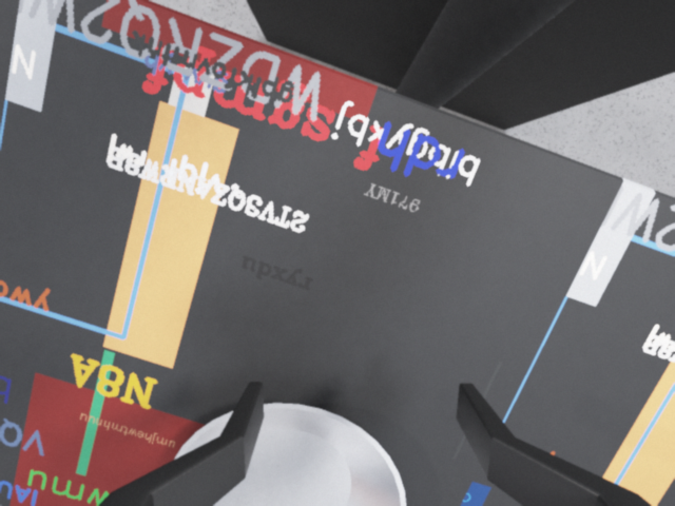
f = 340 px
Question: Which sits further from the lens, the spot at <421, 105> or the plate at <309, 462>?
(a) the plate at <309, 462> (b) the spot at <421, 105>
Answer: a

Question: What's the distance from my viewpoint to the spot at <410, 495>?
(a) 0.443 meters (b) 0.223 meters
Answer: b

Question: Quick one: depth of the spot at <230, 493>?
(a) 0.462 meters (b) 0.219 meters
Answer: b

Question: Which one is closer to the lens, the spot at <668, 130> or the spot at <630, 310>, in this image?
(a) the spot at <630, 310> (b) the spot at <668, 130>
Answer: a

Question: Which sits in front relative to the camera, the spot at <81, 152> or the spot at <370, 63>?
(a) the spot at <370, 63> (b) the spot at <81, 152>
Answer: b

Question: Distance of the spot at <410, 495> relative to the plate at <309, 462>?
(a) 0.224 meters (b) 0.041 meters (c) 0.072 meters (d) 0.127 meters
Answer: c

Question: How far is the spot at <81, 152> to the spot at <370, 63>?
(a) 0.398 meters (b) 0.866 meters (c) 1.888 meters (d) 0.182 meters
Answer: b

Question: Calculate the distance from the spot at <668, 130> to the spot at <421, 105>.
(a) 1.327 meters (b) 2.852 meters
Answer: a

